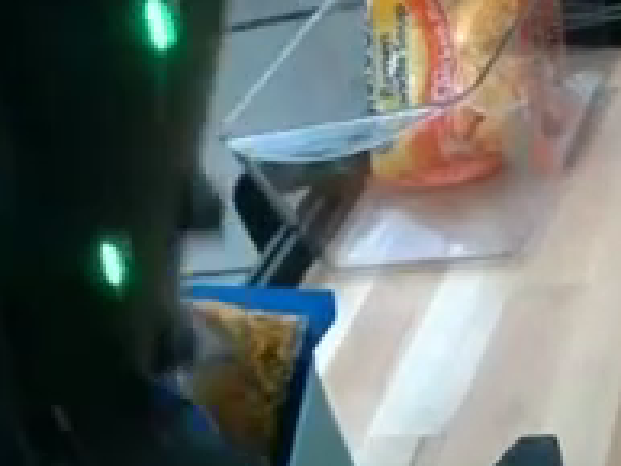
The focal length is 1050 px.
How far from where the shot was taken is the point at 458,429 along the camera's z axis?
45.6cm

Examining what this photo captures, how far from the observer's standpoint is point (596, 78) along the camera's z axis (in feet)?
2.09

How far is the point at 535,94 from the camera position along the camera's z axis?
0.58 m

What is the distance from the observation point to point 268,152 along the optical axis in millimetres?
533

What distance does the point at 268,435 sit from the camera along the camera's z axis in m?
0.39

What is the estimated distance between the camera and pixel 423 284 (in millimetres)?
556

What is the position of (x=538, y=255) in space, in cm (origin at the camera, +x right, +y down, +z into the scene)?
(11.8, 1.1, 52.9)

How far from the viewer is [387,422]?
1.583ft

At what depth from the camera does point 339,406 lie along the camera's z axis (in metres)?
0.51

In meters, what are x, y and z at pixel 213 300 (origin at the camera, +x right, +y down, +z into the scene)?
(-0.034, 0.026, 0.407)

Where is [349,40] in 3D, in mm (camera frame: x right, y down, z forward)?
(26, -117, 648)

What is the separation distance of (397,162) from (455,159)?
3.0 centimetres

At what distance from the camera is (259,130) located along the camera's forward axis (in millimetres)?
573
